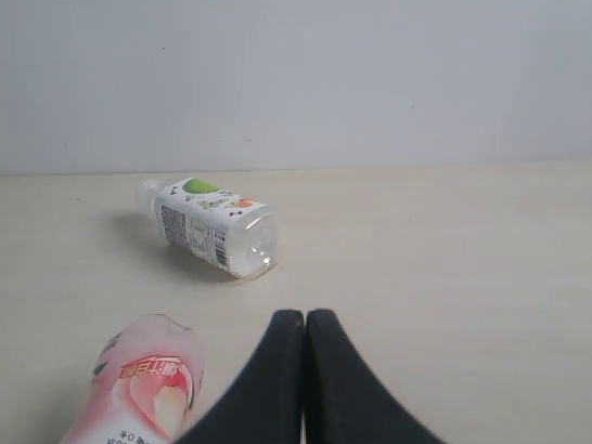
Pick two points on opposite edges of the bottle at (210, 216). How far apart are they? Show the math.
Actual size ≈ 6.6 cm
Opposite edges: (193, 252), (224, 190)
Size in the image = sqrt((224 - 193)^2 + (252 - 190)^2) = 69 px
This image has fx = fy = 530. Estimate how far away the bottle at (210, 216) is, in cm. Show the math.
Distance = focal length * actual size / size in the image = 530 * 6.6 / 69 = 50.7 cm
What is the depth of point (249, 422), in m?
0.074
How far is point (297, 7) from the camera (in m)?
0.602
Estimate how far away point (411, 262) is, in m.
0.506
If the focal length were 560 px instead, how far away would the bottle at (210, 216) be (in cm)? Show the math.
Distance = focal length * actual size / size in the image = 560 * 6.6 / 69 = 53.6 cm
